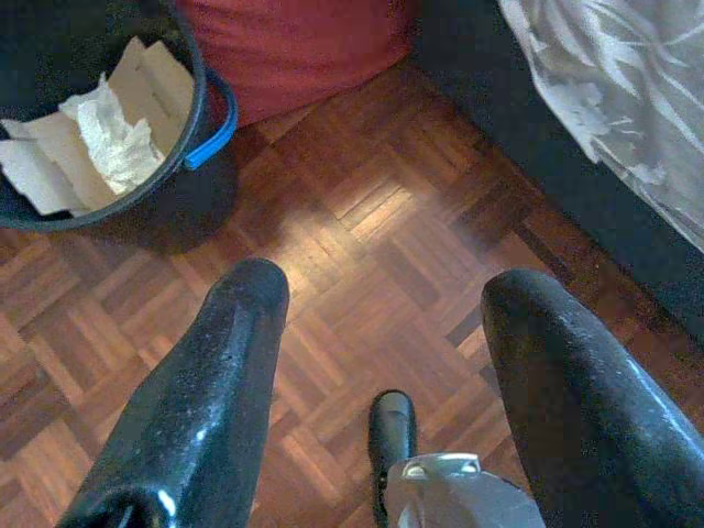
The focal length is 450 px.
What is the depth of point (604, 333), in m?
0.071
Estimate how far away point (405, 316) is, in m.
0.689
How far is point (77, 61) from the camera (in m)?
0.561
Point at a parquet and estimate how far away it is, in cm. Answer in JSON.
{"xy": [387, 209], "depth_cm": 72.0}
